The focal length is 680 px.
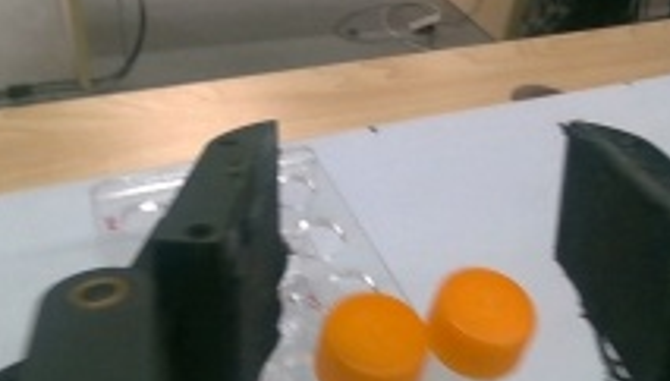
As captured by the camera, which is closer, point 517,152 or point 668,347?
point 668,347

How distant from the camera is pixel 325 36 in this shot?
1884 millimetres

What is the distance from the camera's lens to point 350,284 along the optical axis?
0.296 metres

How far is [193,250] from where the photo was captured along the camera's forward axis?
7.5 cm

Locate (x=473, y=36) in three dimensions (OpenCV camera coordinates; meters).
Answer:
(0.404, -0.450, 1.965)

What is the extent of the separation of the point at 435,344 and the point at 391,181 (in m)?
0.219

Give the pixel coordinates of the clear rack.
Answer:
[316, 247]

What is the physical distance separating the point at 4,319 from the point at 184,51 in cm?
154.3

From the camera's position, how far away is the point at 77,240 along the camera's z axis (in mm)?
301

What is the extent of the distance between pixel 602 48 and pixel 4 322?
18.33 inches

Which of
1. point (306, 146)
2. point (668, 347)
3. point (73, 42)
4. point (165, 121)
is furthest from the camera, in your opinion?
point (73, 42)

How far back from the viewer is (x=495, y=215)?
340 mm

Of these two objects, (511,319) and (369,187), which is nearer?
(511,319)

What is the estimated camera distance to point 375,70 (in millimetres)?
474

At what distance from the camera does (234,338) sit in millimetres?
78

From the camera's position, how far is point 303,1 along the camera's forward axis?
2036mm

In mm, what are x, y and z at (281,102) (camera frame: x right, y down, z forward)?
(-34, -56, 431)

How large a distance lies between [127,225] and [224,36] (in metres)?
1.586
